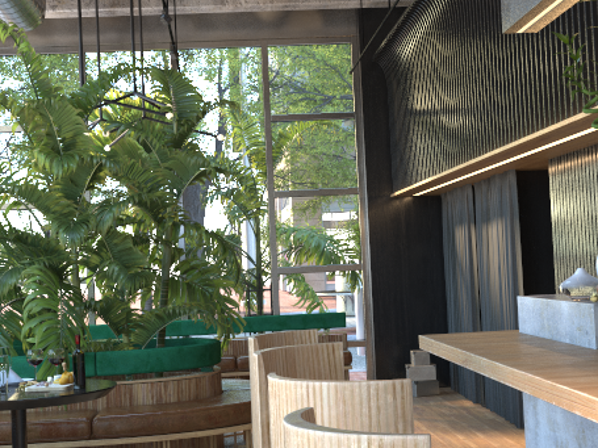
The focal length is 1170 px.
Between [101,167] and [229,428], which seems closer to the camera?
[229,428]

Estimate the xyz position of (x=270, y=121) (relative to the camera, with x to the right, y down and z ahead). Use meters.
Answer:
(-0.31, -1.09, 12.42)

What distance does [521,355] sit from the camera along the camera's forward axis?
3.78 meters

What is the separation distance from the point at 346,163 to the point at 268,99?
3.54 feet

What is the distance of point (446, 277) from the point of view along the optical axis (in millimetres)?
12001

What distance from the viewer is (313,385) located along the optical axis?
2.62 metres

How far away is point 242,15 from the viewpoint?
40.7ft

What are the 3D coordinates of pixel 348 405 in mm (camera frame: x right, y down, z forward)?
(111, 400, 2584)

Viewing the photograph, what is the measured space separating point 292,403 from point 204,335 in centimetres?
976

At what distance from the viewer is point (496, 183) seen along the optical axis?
9.52 meters

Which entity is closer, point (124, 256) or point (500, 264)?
point (124, 256)

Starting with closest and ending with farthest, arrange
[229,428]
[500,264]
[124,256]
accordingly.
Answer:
[229,428]
[124,256]
[500,264]

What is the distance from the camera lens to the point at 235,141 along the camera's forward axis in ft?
40.8

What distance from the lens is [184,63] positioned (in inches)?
490

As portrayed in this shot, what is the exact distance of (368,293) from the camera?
12.4 m

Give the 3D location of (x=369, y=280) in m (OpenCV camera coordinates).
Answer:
(0.75, 0.60, 12.35)

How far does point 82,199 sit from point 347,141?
4.53m

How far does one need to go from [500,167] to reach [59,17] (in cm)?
522

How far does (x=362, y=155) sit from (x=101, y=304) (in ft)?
15.7

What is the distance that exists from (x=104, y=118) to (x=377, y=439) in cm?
984

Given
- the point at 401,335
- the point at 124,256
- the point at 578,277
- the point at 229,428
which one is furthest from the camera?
the point at 401,335

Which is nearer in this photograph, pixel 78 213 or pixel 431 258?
pixel 78 213

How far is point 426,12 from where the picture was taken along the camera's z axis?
9.71 metres
